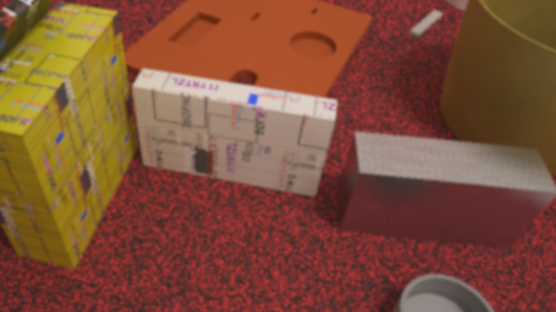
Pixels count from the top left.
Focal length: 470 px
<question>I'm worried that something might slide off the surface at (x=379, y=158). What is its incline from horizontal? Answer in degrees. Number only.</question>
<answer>0</answer>
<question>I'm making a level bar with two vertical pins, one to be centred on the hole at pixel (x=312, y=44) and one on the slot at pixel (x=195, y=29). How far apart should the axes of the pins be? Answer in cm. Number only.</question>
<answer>12.4</answer>
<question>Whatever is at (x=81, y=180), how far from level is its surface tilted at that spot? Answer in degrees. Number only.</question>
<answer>90</answer>
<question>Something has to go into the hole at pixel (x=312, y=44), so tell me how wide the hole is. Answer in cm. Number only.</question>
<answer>4.9</answer>
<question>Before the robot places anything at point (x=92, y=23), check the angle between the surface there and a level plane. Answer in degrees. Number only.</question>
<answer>0</answer>
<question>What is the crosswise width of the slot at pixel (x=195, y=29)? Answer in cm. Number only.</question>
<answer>2.9</answer>
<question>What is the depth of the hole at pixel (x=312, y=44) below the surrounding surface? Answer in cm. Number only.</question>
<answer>1.0</answer>
